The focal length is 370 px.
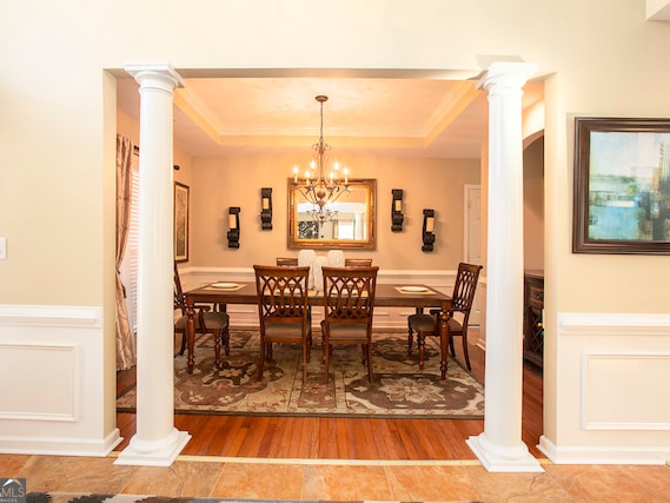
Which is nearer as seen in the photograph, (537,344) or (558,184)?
(558,184)

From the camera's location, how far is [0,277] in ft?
6.99

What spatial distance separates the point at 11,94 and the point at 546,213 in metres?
3.22

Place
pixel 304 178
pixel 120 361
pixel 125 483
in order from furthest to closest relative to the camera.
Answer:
pixel 304 178
pixel 120 361
pixel 125 483

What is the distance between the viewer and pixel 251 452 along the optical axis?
2167 mm

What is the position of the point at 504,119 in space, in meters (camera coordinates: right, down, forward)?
(0.94, -0.73, 2.08)

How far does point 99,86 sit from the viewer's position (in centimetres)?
212

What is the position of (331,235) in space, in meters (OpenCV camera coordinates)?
(-0.05, -0.23, 5.25)

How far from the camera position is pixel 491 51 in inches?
84.1

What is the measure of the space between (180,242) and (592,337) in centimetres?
448

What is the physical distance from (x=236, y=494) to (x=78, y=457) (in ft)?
3.36

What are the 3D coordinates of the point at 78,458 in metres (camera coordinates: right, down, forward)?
(-1.46, 1.18, 2.10)

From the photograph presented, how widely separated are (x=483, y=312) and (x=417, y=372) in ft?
4.54

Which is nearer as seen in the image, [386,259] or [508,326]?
[508,326]

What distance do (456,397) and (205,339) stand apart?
2977 millimetres

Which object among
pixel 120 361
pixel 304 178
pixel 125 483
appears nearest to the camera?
pixel 125 483

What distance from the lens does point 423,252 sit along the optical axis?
530 centimetres

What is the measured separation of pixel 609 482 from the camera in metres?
1.99

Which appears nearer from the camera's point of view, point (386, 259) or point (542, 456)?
point (542, 456)

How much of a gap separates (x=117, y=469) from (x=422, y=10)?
3.06 meters

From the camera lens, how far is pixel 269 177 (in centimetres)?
527

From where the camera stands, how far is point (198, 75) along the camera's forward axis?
220cm

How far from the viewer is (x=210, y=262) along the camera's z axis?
17.4ft
